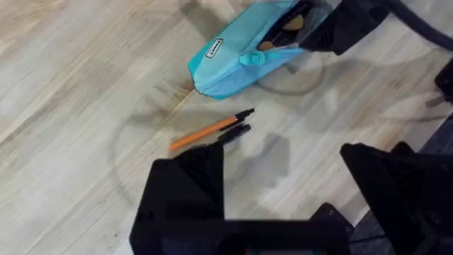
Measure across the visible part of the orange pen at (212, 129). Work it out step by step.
Physical span: about 14.5 cm
Edge pixels: (170, 148), (253, 111)
Span in pixels = sqrt((253 - 170)^2 + (148 - 111)^2) = 91 px
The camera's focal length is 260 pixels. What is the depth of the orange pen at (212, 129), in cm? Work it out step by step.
Depth = focal length * physical span / span in pixels = 260 * 14.5 / 91 = 41.4 cm
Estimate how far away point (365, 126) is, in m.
0.45
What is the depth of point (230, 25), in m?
0.37
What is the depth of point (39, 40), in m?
0.38
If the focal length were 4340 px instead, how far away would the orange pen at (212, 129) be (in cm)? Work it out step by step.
Depth = focal length * physical span / span in pixels = 4340 * 14.5 / 91 = 691.5 cm
